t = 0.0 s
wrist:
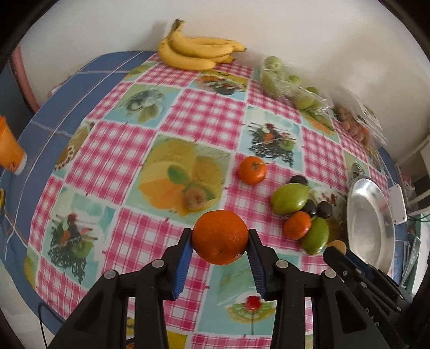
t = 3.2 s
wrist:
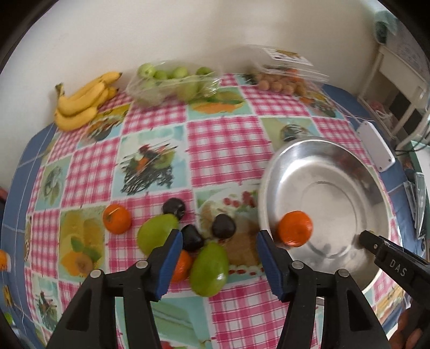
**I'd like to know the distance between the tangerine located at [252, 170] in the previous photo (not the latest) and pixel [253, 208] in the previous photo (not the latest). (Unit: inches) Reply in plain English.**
They're about 1.9 inches apart.

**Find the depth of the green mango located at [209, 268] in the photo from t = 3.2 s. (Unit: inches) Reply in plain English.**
Maybe 5.4 inches.

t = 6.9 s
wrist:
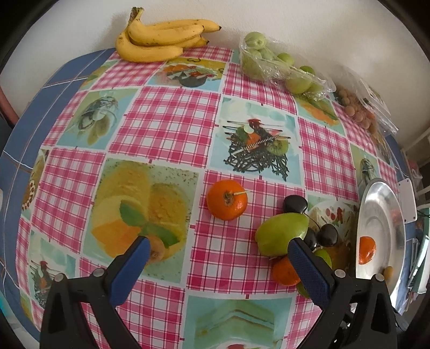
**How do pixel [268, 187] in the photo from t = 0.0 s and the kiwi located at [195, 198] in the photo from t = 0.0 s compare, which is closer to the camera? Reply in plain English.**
The kiwi located at [195, 198] in the photo from t = 0.0 s is closer to the camera.

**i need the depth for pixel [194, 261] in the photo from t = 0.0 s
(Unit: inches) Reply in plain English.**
It's roughly 6.7 inches from the lens.

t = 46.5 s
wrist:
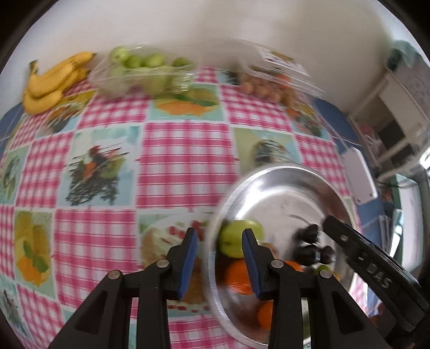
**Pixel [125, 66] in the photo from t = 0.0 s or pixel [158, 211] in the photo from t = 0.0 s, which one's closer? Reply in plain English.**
Pretty sure it's pixel [158, 211] in the photo from t = 0.0 s.

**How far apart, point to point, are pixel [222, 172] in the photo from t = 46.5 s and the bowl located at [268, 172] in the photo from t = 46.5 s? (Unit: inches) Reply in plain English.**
Somewhere around 2.2 inches.

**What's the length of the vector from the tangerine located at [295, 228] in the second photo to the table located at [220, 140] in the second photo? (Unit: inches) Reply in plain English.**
Approximately 6.4 inches.

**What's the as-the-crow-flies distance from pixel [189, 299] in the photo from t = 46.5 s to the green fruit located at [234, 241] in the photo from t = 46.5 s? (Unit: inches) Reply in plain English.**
3.1 inches or so.

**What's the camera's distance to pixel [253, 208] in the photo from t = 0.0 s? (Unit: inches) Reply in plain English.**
Estimated at 8.1 inches.

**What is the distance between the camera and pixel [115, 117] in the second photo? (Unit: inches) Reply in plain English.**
About 11.0 inches.

